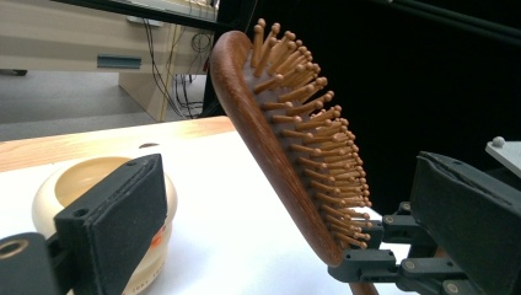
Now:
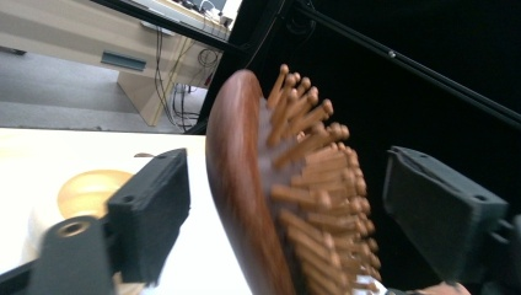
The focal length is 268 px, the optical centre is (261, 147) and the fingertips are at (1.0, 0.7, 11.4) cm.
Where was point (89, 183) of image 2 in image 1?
[89, 175]
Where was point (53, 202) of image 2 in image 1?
[52, 193]
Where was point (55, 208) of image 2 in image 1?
[53, 197]
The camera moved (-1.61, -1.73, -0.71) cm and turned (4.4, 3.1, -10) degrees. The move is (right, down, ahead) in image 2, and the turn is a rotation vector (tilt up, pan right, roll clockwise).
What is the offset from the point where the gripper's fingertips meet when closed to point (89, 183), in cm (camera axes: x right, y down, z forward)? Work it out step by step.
In image 1: (89, 175)
Lens distortion: small
Corrected for the turn = (89, 175) rotated by (-4.4, -3.1, 10) degrees = (62, 164)
Disparity in x = 62 - 89 = -27 px
Pixels from centre = 62 - 261 = -199 px
Depth = (focal length · move right - pixels from centre · move ahead) / disparity = (268 · (-1.61) - (-199) · (-0.71)) / (-27) = (-431.48 - 141.29) / (-27) = -572.77 / (-27) = 21.2 cm
Right of the camera ≈ -13.8 cm
Down from the camera ≈ 2.9 cm
From the fingertips = (right, down, depth) - fingertips = (-13.8, 2.9, 21.2) - (1.0, 0.7, 11.4) = (-14.8, 2.2, 9.8) cm
Would closing now pinch that exact spot? no
